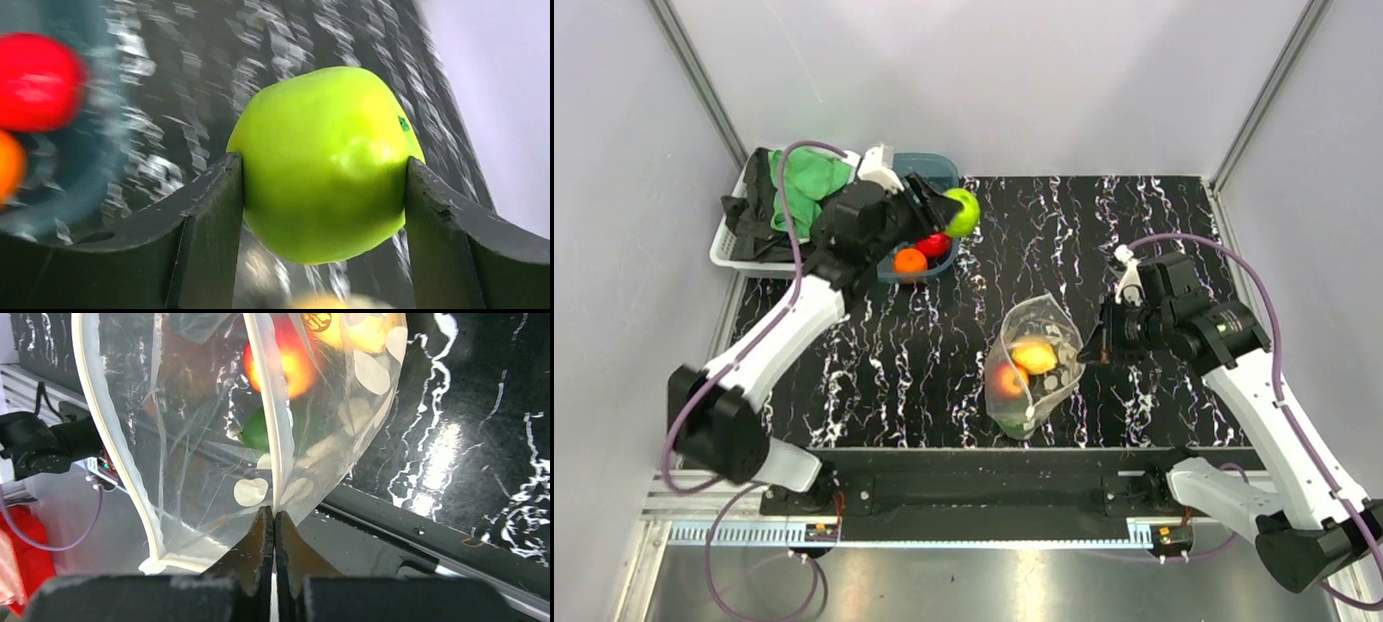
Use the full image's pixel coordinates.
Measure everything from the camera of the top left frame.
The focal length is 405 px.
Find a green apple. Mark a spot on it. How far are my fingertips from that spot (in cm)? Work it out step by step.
Where the fingertips would meet: at (328, 168), depth ≈ 14.9 cm
Green apple: at (323, 164), depth ≈ 13.5 cm
Ahead = object depth − fingertip depth = 13.5 − 14.9 = -1.4 cm
Right of the fingertips ≈ -0.1 cm
Down from the fingertips ≈ -0.3 cm
Straight-line distance = √(ahead² + right² + down²) = √((-1.4)² + (-0.1)² + (-0.3)²) = 1.4 cm
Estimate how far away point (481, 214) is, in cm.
9.4
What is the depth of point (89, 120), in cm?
37.7
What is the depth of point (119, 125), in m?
0.393
